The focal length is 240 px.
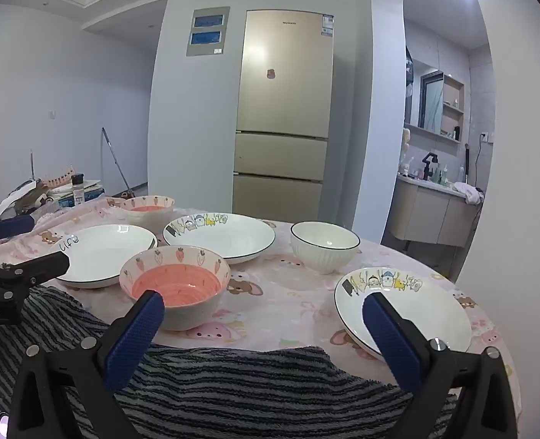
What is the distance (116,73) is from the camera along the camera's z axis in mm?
2312

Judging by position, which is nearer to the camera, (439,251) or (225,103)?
(225,103)

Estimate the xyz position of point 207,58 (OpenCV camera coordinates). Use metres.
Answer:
(-0.503, -1.334, 1.574)

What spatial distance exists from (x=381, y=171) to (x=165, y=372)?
149.6 centimetres

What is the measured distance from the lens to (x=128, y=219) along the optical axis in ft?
1.31

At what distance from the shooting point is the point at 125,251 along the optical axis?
34.6 cm

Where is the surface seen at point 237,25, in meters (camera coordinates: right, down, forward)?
(-0.251, -1.613, 1.452)

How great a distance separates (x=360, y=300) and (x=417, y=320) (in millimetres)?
93

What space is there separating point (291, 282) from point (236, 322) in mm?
119

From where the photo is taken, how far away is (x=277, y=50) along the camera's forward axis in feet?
3.60

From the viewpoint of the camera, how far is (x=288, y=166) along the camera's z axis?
4.327ft

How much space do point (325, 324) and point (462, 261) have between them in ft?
7.05

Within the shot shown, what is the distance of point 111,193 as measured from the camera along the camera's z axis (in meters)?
2.87

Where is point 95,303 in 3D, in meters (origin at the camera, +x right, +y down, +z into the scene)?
(-0.214, 0.103, 0.218)

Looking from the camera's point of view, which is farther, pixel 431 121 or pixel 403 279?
pixel 431 121

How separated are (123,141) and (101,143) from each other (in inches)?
18.46

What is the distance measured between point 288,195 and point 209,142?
0.90m

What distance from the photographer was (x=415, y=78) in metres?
1.49

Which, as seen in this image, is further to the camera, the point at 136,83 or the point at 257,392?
the point at 136,83

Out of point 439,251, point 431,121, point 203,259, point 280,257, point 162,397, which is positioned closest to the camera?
point 162,397

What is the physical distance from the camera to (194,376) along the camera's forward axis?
132 mm

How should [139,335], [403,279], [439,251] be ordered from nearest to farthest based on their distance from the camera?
[139,335], [403,279], [439,251]

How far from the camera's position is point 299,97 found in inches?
46.70
